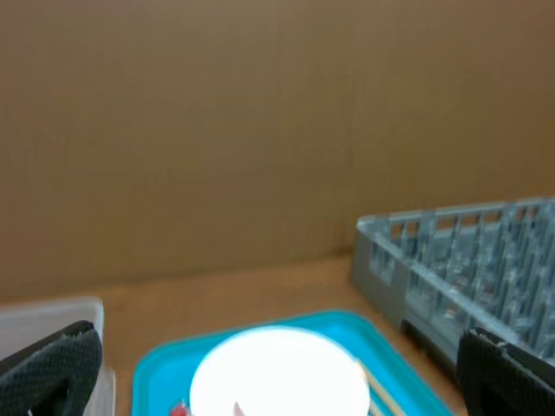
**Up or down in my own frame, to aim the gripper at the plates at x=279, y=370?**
down

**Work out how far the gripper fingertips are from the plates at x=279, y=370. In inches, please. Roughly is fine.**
15

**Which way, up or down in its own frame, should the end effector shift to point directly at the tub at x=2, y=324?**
down

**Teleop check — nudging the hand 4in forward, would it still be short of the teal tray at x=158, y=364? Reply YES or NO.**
YES.

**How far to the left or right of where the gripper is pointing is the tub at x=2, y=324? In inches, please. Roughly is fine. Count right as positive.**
-11

